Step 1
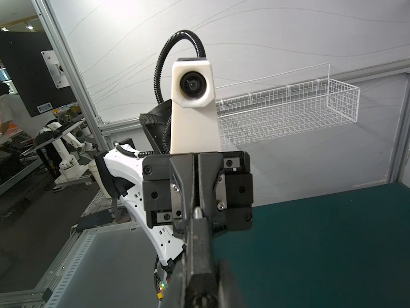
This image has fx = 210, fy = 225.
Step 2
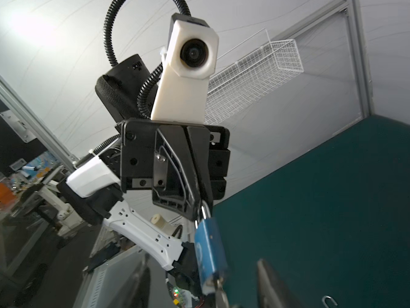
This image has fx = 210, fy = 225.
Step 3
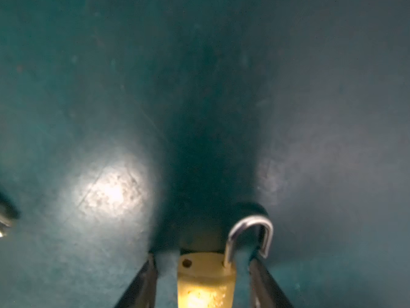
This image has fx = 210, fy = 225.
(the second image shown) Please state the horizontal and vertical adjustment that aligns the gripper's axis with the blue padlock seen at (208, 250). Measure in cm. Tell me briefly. Roughly 0.4 centimetres right and 0.7 centimetres up.
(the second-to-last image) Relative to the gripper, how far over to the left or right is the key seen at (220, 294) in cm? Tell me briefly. 0.8 centimetres right, roughly.
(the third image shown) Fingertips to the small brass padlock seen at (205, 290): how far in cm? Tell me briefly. It's 1.1 centimetres.
